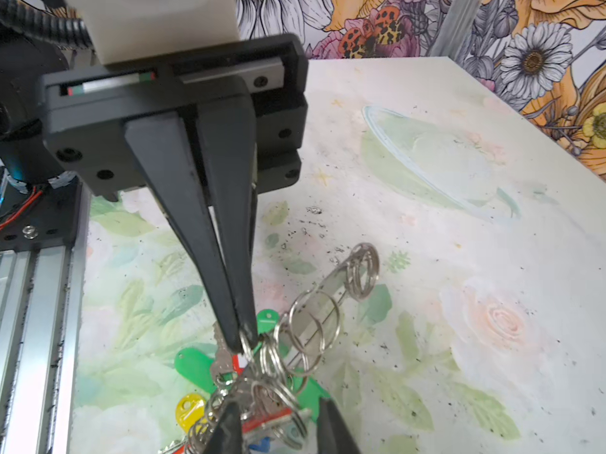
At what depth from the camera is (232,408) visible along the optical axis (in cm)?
8.2

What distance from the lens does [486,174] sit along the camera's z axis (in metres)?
0.494

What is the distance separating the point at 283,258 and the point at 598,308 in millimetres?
337

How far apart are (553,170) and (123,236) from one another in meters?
0.604

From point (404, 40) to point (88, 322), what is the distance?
2.585ft

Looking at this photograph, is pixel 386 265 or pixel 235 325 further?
pixel 386 265

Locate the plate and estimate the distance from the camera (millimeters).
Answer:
(435, 160), 496 millimeters

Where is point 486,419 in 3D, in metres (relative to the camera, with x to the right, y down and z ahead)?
(0.147, 0.145, 0.276)

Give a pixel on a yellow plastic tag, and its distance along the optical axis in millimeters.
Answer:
[189,408], 232 millimeters

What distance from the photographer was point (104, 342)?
0.258m

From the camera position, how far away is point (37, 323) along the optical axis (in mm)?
261

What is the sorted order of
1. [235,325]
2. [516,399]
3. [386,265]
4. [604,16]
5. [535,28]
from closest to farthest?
[235,325] → [516,399] → [386,265] → [604,16] → [535,28]

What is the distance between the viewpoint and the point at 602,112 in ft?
1.833

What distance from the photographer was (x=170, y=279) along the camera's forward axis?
30.4 centimetres

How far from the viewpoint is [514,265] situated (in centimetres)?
39.1

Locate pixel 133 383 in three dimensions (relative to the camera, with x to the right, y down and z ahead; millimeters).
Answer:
(-131, 113, 243)

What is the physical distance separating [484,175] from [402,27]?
1.365 ft

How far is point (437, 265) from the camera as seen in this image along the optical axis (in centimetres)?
37.0

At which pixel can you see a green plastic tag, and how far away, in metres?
[191,361], 0.256 metres

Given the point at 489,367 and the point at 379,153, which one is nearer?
the point at 489,367
